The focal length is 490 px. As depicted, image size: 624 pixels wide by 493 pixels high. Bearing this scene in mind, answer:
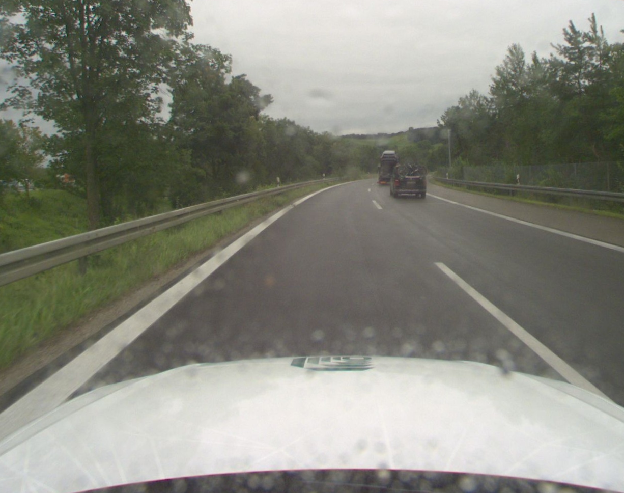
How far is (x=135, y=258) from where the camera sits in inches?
296

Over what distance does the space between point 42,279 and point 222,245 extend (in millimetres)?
4578

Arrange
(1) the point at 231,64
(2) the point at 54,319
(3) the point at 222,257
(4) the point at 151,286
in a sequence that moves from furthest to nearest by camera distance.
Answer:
(1) the point at 231,64, (3) the point at 222,257, (4) the point at 151,286, (2) the point at 54,319

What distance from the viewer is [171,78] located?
57.0 feet

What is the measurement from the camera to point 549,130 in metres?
28.7

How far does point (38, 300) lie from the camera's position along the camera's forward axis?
5.35m

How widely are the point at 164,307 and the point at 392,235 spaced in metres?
7.26

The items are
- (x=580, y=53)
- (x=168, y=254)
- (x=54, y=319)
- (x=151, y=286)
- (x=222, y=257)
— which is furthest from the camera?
(x=580, y=53)

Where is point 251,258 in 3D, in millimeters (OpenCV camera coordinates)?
(-1071, 178, 8896)

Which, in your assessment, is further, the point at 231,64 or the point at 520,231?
the point at 231,64

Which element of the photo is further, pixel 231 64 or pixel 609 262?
pixel 231 64

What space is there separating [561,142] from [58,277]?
30.3 meters

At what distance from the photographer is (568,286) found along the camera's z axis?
21.8 ft

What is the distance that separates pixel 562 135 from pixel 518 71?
28.7 feet

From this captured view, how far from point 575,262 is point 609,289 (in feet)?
6.20

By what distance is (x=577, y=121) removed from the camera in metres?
27.1

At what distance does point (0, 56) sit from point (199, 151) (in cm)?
1309

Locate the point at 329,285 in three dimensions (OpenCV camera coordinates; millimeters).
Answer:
(245, 492, 6828)

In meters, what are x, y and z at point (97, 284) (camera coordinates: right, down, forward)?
(-2.60, 0.42, 6.23)

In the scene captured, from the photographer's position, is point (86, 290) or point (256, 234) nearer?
point (86, 290)

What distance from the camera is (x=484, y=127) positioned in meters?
51.3

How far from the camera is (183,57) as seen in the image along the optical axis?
16.1 m

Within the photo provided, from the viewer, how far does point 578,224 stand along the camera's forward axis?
560 inches
